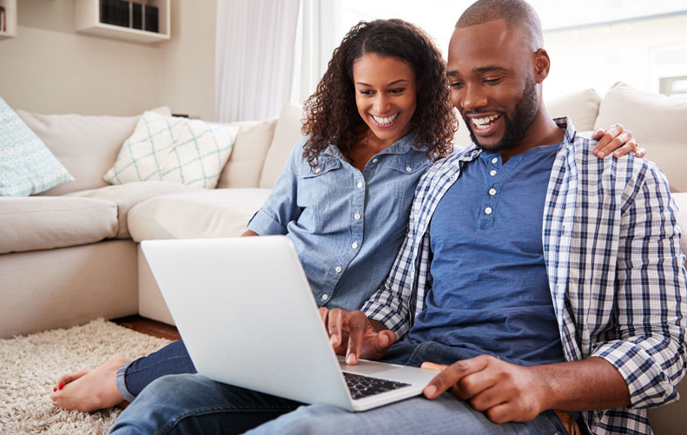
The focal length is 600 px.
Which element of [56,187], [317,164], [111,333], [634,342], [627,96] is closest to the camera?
[634,342]

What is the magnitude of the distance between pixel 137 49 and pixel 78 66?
17.4 inches

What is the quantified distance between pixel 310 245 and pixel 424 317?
0.32m

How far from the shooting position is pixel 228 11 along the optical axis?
144 inches

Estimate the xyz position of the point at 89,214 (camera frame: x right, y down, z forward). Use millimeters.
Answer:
(-936, -10, 2212)

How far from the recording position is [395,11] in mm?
3270

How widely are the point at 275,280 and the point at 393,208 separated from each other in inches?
24.6

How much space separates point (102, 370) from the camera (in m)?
1.39

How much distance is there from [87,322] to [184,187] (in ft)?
2.38

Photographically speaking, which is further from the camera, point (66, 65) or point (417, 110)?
point (66, 65)

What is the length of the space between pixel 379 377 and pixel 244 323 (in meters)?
0.21

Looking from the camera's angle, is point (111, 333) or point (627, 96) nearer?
point (627, 96)

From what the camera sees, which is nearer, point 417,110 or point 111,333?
point 417,110

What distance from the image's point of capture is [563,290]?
0.90m

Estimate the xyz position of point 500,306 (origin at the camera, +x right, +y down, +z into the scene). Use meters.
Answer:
(0.25, 0.14, 0.97)

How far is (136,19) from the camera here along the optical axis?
3.87 metres

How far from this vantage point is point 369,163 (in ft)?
4.21

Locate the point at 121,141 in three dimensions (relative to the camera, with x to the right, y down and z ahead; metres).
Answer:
(-1.14, -0.39, 3.06)

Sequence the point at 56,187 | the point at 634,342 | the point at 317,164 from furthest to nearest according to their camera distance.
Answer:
the point at 56,187 → the point at 317,164 → the point at 634,342

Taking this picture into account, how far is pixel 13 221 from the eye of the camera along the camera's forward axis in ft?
6.60

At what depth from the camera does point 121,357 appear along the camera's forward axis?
1.43 metres

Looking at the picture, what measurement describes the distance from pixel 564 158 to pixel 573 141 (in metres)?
0.04

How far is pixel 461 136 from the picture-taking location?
2.01 metres
